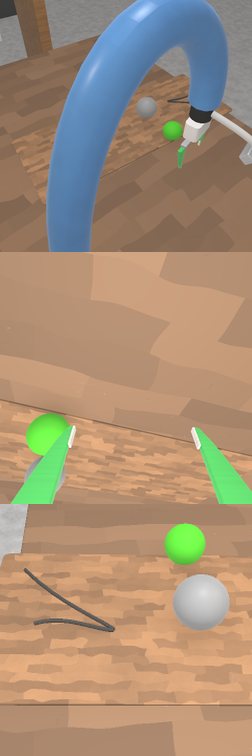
Q: tcp to the ball @ (45,432) along the approach axis, how far
(in mm) Leave out the unit.
A: 55
Q: Determine if the ball @ (45,432) is positioned left of the end effector. Write 1 for yes and 0 for no.
A: 1
